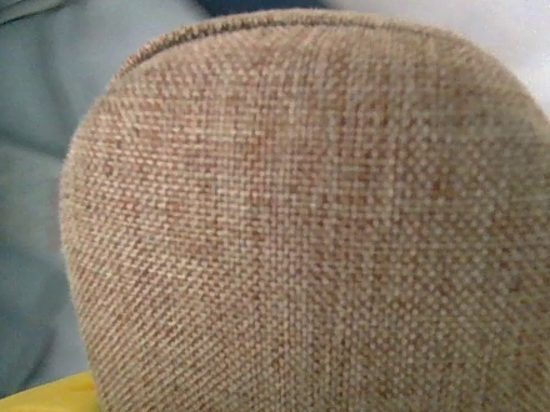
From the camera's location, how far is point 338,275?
0.056 meters

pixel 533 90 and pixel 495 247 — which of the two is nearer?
pixel 495 247

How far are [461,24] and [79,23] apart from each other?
23.0 centimetres

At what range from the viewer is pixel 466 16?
0.222 metres

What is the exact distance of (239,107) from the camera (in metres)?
0.057

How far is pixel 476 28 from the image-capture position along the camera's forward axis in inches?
8.65

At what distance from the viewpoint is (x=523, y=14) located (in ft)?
0.681

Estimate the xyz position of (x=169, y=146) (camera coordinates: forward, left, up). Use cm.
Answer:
(5.8, 1.2, 0.7)

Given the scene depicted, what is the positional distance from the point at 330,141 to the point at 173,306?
0.028 m

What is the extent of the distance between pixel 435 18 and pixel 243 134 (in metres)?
0.209

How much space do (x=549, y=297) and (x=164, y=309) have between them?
46 mm

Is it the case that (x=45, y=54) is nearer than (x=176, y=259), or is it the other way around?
(x=176, y=259)

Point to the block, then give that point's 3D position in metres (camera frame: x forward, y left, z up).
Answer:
(330, 276), at (0.056, -0.006, -0.008)

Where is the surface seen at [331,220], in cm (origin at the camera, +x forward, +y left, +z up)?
(5.5, -0.6, -0.2)

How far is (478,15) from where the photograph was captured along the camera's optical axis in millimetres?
219

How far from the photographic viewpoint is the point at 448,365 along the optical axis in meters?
0.055

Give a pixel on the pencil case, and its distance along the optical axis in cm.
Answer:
(324, 251), 5.6 cm

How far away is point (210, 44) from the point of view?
6.1 cm

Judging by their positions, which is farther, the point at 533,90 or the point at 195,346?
the point at 533,90
